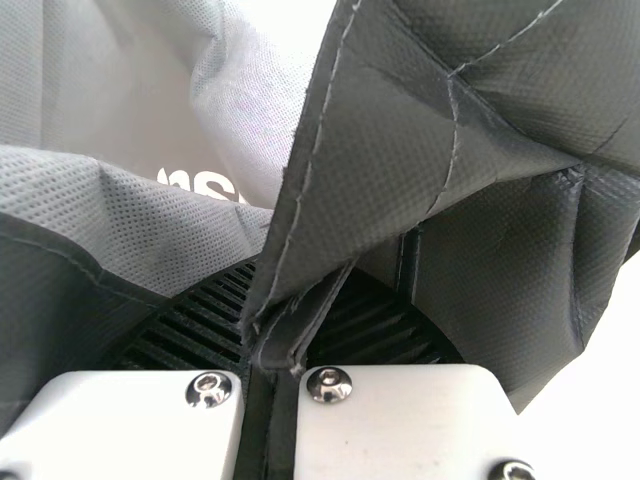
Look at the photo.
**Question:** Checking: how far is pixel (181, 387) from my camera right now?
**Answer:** Estimated at 6.7 centimeters.

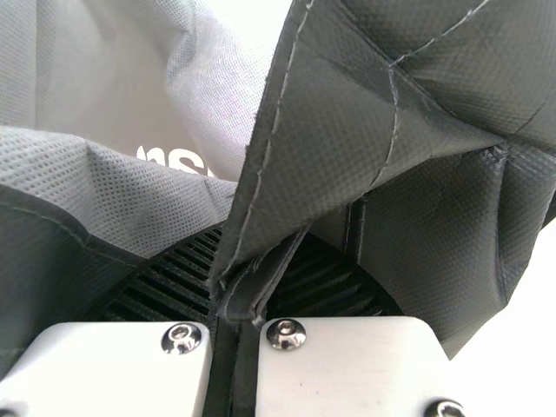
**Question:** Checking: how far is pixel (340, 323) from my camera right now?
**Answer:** Estimated at 7.0 centimeters.

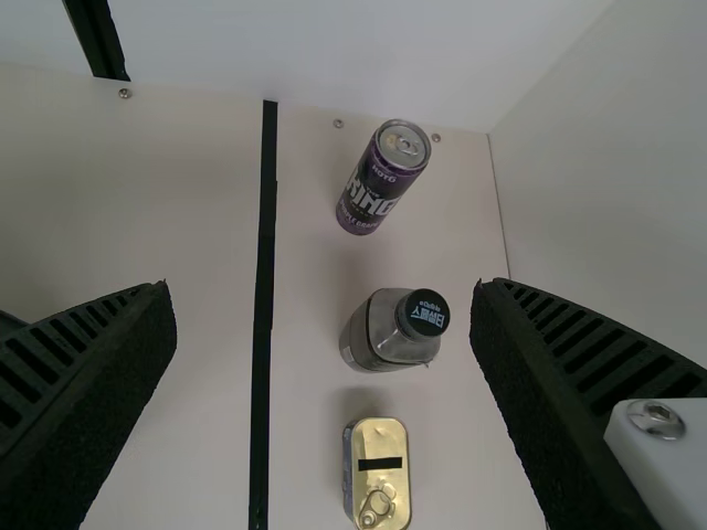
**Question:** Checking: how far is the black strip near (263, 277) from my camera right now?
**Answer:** Estimated at 47.6 centimeters.

